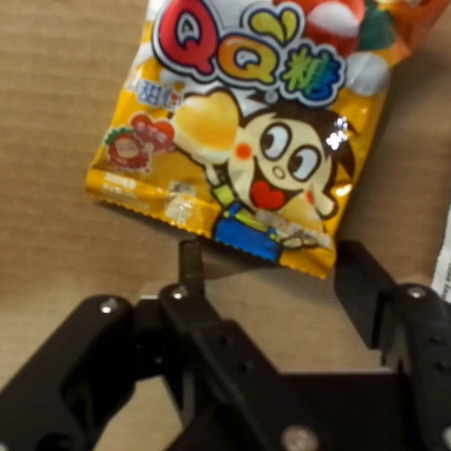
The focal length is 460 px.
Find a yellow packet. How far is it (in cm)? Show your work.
Pixel: (238, 138)
Edge pixels: (138, 50), (373, 135)
Size in pixels = sqrt((373 - 138)^2 + (135 - 50)^2) = 250 px
Physical size: about 8.0 cm
Depth = focal length * physical size / size in pixels = 460 * 8.0 / 250 = 14.7 cm
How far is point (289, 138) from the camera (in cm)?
14.7
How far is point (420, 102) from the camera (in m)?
0.159
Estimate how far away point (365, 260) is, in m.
0.149
